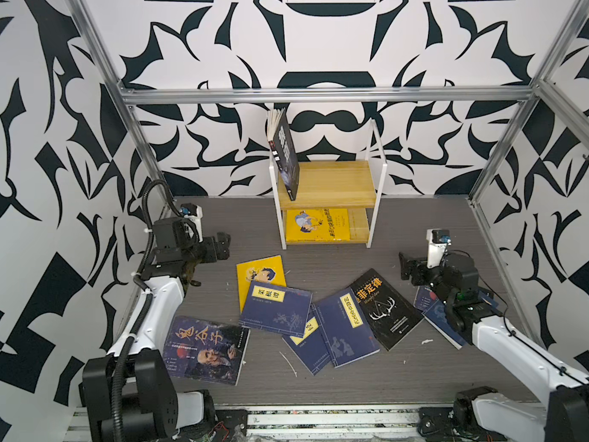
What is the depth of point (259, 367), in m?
0.844
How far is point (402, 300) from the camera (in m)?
0.952
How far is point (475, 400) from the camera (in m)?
0.646
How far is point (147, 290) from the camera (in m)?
0.532
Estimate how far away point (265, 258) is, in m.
1.013
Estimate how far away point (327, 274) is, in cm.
102.6
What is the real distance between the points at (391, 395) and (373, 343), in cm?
12.8
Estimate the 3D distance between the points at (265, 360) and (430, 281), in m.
0.474
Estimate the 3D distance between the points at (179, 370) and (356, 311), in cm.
48.8
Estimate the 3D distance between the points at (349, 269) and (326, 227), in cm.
16.0
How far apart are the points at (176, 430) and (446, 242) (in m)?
0.706
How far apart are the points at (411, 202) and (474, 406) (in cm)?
77.4
